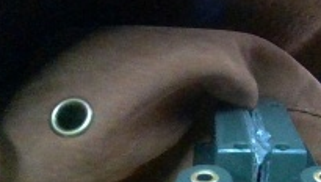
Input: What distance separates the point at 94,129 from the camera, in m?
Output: It's roughly 0.08 m from the lens.
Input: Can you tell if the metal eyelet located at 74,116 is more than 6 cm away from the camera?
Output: Yes
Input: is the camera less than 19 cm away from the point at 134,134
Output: Yes
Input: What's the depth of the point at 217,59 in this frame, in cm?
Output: Around 9 cm.
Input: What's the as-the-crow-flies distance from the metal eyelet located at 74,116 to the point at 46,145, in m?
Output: roughly 0.01 m
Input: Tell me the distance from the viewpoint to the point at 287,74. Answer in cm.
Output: 12 cm or so.
